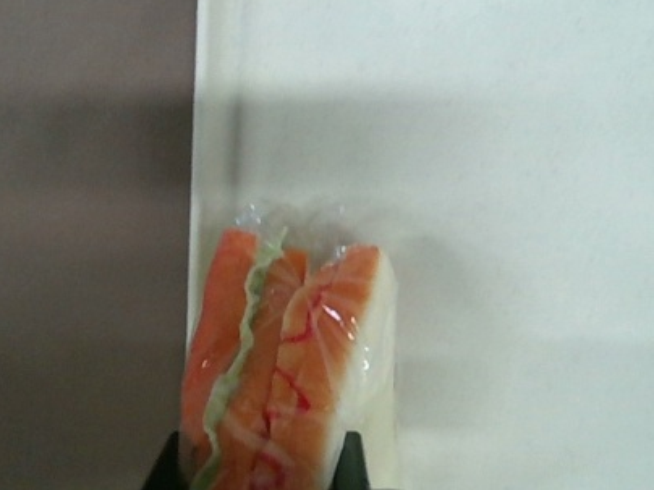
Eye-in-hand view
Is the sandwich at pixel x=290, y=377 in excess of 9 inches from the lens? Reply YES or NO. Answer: NO
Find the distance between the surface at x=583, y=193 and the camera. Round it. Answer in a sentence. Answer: The surface at x=583, y=193 sits 7 inches from the camera.
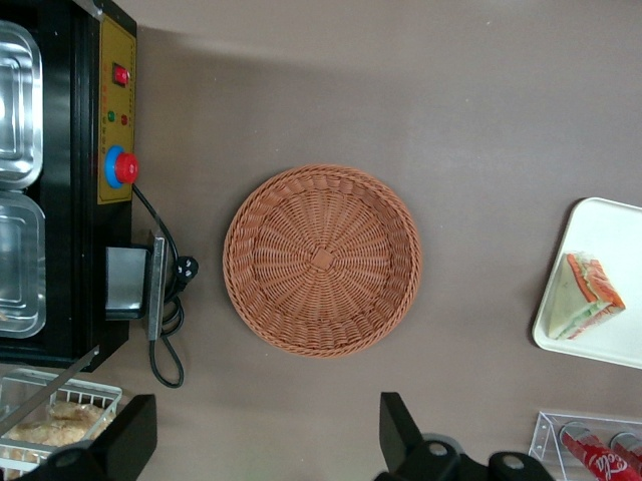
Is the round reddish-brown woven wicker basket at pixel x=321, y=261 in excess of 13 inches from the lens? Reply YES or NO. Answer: YES
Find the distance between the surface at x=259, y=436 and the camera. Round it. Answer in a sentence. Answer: The surface at x=259, y=436 sits 26 inches from the camera.
